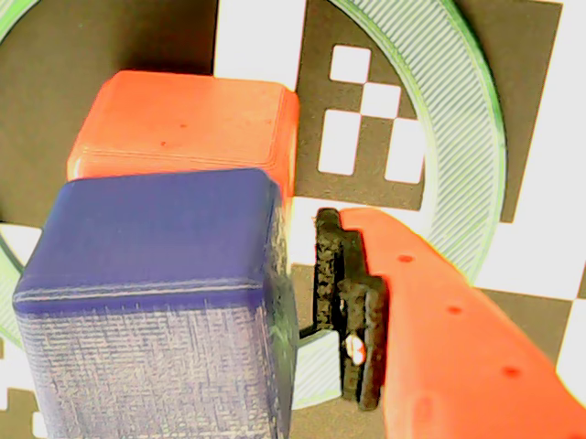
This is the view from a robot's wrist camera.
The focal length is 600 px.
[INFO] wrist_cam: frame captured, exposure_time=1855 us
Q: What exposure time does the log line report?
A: 1855 us
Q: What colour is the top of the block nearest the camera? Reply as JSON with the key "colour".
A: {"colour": "blue"}
Q: Is distance camera to the green circle located at (458,137) smaller than 4 inches? (Y/N)
A: N.
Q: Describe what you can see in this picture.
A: A blue block and an orange block sit close together on a black and white patterned surface, with a pale green ring around them. An orange gripper finger with a black pad reaches in from the right.
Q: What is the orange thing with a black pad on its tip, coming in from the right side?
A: It is a finger of the gripper.
